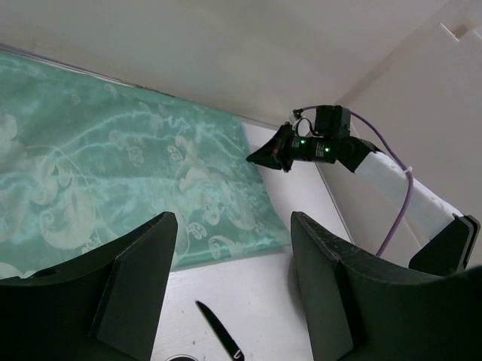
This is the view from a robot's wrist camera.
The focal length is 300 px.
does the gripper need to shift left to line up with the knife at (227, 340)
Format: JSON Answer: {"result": true}
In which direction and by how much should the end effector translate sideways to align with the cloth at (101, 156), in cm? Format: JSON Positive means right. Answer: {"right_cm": -23.2}
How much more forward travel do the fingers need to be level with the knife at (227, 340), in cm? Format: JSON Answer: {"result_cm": 1.9}
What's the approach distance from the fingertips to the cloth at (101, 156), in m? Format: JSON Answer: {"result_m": 0.267}
